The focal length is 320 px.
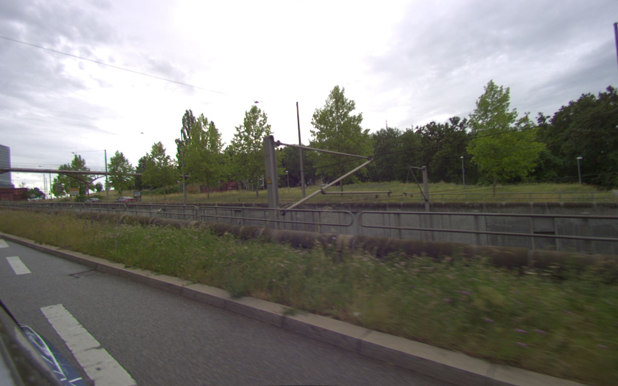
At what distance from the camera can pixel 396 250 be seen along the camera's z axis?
60.5ft

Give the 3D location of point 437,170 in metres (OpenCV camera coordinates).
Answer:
(21.23, -3.40, 51.15)

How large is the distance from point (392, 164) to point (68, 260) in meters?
60.7

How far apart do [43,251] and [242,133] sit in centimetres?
3695

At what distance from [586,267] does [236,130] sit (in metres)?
39.4

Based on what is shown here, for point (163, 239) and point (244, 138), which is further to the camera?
point (244, 138)

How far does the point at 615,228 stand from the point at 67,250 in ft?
65.4

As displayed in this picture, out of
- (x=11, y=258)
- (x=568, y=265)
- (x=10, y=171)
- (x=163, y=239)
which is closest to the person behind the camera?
(x=163, y=239)

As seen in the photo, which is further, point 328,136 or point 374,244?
point 328,136

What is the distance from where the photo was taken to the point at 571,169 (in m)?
42.6

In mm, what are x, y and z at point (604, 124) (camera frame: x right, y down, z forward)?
(35249, -7623, 37651)

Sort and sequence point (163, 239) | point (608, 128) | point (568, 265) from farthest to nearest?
point (608, 128)
point (568, 265)
point (163, 239)

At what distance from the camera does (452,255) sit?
1669 cm

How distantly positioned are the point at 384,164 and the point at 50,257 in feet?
200

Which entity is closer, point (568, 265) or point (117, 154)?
point (568, 265)

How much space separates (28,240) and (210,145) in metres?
43.6

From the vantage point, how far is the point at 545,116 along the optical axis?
55837mm

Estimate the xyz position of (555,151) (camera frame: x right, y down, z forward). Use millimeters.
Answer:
(35469, -5599, 45353)

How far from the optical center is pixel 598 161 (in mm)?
38076

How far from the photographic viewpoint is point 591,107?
39.8m

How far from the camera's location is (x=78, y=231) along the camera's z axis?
1112cm

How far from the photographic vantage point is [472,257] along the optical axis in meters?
16.2

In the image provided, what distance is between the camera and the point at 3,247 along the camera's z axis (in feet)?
36.5
